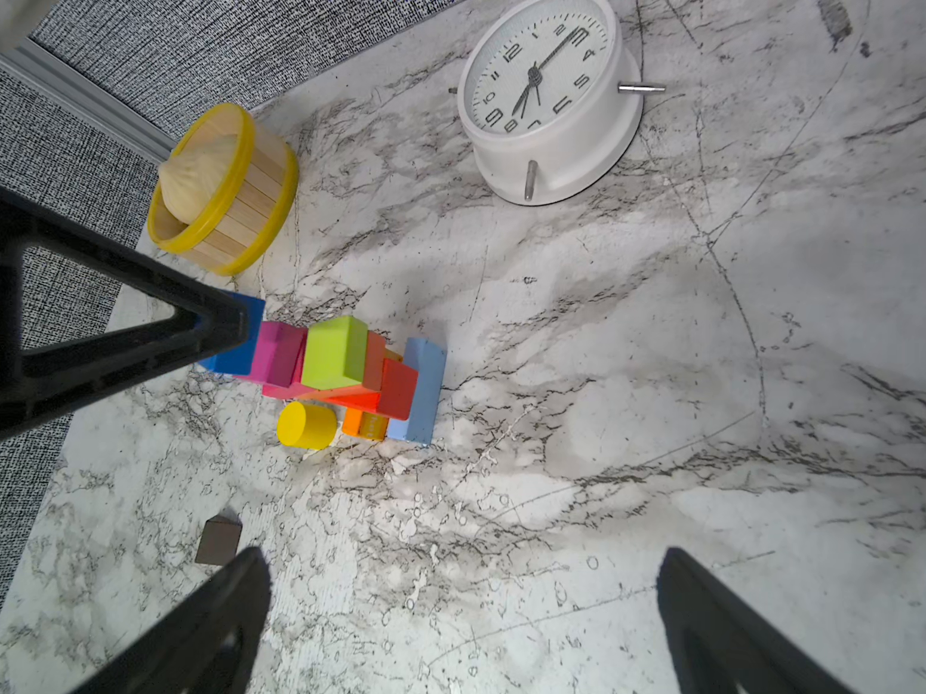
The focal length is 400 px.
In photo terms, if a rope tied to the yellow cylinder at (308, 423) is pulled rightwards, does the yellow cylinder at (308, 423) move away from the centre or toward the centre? toward the centre
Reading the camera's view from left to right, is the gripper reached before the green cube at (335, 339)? no
